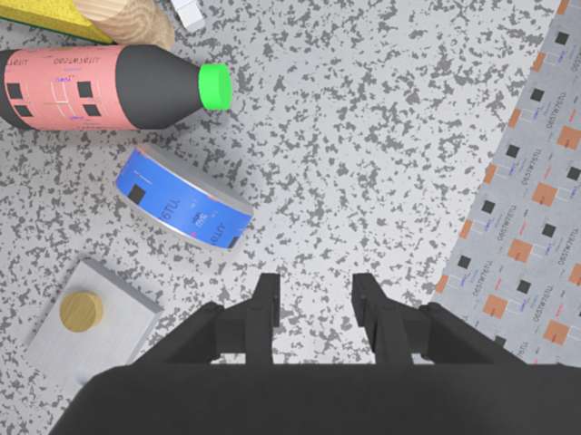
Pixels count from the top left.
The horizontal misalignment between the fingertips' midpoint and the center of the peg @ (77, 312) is 18.5 cm.
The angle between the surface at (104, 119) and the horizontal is 65°.
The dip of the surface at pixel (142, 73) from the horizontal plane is 26°.
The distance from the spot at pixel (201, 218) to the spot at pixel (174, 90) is 9.6 cm.
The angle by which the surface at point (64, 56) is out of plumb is 62°.
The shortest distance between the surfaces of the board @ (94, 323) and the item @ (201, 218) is 7.2 cm.
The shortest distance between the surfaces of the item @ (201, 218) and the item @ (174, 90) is 1.7 cm.
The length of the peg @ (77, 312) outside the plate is 0.8 cm.
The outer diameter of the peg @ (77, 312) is 3.0 cm.
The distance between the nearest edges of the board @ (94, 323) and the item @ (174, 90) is 9.8 cm.
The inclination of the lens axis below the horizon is 82°.
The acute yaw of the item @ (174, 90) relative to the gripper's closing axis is 2°.
